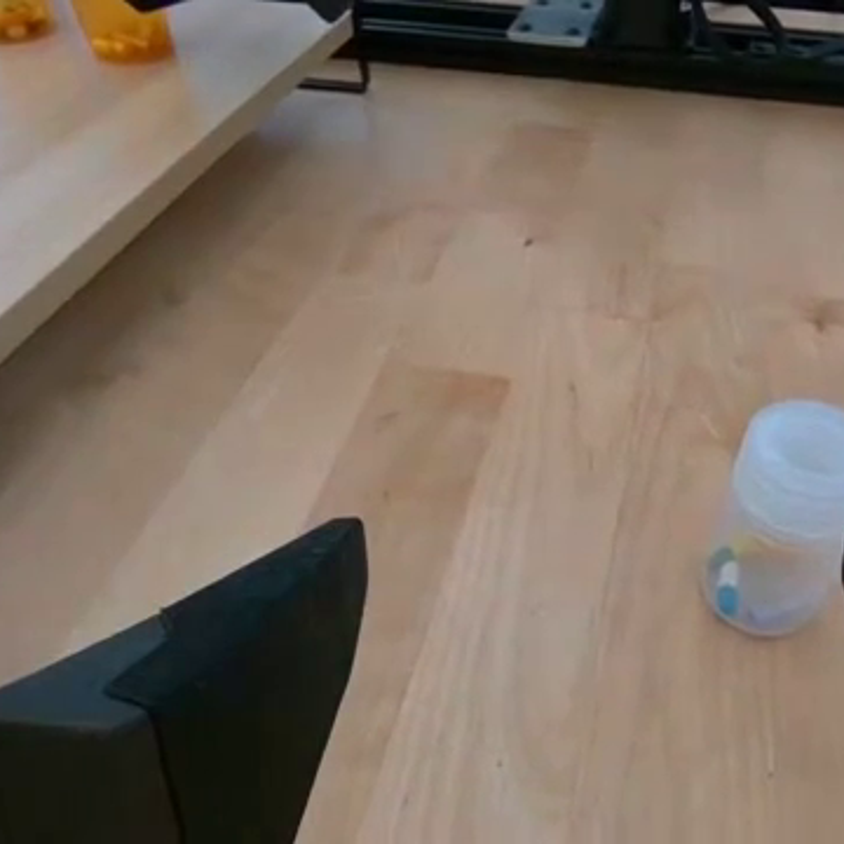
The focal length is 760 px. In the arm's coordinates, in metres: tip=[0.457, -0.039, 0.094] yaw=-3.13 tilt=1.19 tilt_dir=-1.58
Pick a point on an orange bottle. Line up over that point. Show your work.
Orange bottle: at (130, 36)
Going straight down, the gripper lands at: (556, 823)
Gap right in the picture ≈ -0.205 m
Gap up in the picture ≈ 0.334 m
Picture right, in the arm's axes = (cos(yaw), sin(yaw)) = (cos(-3.13), sin(-3.13)) = (-1.000, -0.012)
Picture up, in the arm's axes = (-sin(yaw), cos(yaw)) = (0.012, -1.000)
Move = gap right · picture right + gap up · picture up = -0.205 · (-1.000, -0.012) + 0.334 · (0.012, -1.000) = (0.209, -0.332) m
New position = tip + move = (0.457, -0.039) + (0.209, -0.332) = (0.666, -0.371) m
Length of the move = √(0.209² + (-0.332)²) = 0.392 m
Lined up before moving (within 0.02 m)? 0.392 ≥ 0.02, so no
